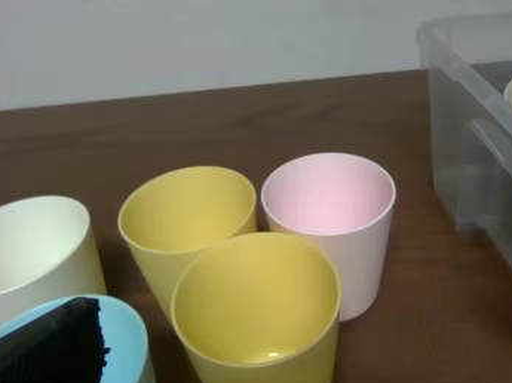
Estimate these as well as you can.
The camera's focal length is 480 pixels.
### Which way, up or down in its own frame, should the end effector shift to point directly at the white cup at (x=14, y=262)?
The gripper should go down.

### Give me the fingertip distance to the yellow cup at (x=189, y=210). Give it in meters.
roughly 0.234 meters

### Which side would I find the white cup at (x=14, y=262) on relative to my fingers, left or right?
Left!

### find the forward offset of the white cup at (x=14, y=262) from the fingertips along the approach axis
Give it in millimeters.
The white cup at (x=14, y=262) is 153 millimeters ahead.

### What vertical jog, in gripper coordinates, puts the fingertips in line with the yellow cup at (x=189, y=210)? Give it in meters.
The gripper should go 0.101 meters down.

